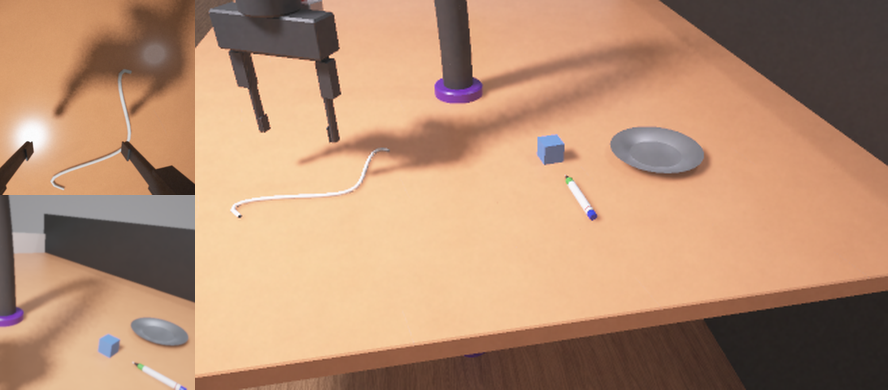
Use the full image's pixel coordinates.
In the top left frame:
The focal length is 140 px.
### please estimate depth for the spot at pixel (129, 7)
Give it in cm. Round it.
around 20 centimetres

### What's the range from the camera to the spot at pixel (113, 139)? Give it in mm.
around 216 millimetres

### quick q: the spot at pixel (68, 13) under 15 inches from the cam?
yes

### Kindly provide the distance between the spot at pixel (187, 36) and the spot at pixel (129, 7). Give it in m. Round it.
around 0.13 metres

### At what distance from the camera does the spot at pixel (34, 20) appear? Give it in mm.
around 181 millimetres

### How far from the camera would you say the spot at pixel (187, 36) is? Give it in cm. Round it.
around 22 centimetres

